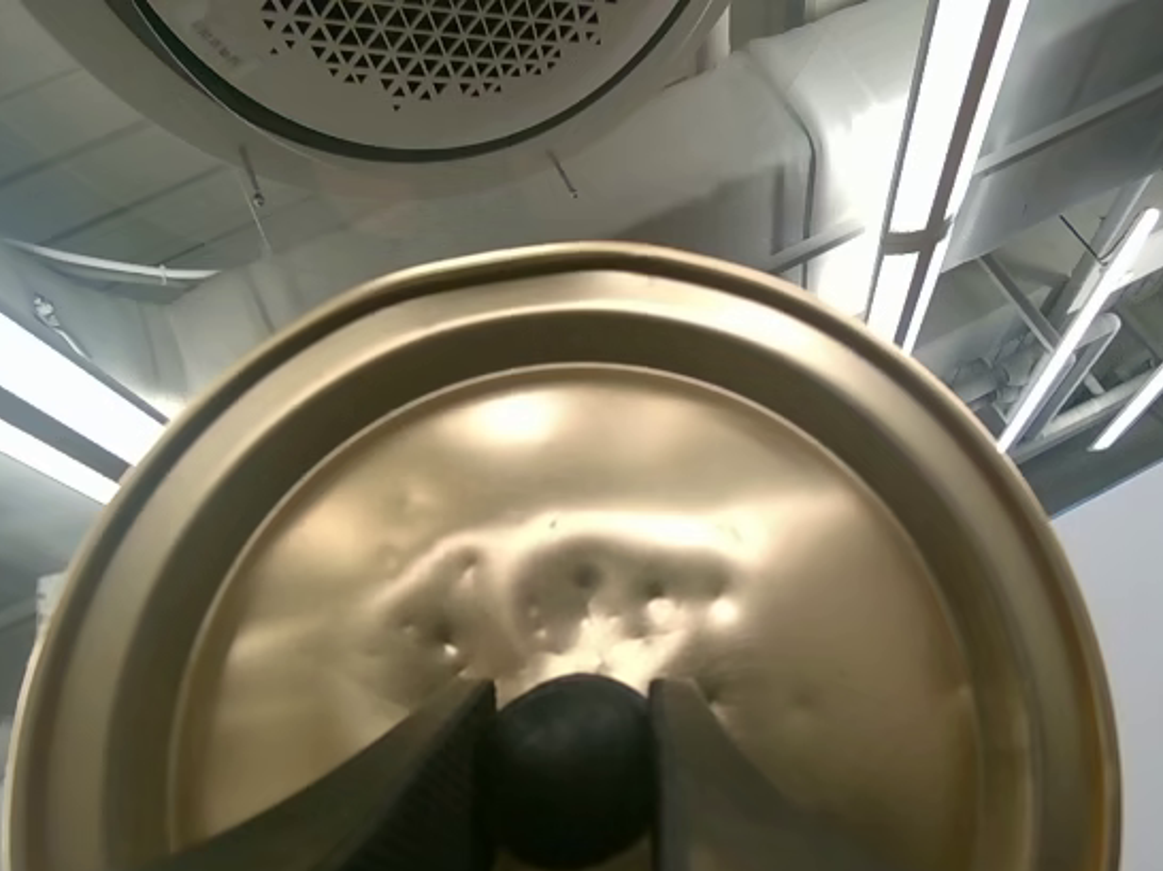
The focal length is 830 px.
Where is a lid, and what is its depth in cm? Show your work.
Location: (531, 467)
Edges: (87, 547), (1097, 657)
Size in pixels = sqrt((1097 - 87)**2 + (657 - 547)**2) = 1016 px
Real size ~ 16.2 cm
Distance = focal length * real size / size in pixels = 830 * 16.2 / 1016 = 13.2 cm
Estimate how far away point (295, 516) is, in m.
0.142
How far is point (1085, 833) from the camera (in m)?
0.129
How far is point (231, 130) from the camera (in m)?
1.025
